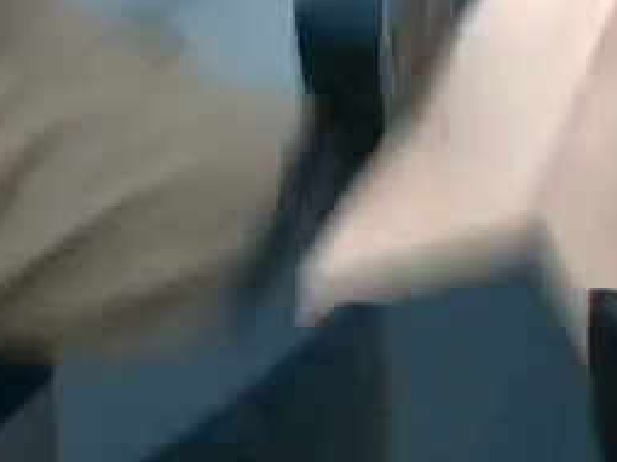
range to the spot at pixel (378, 52): 20.1 cm
the spot at pixel (356, 405) range from camera: 7.6 cm
the spot at pixel (272, 252) to the spot at pixel (509, 37) dist: 10.0 cm
the spot at pixel (598, 235) depth: 19.1 cm
depth of the spot at pixel (202, 359): 18.5 cm
the spot at pixel (509, 37) farther than the spot at pixel (272, 252) by: 3.2 cm
the spot at pixel (301, 279) z distance from camera: 19.3 cm
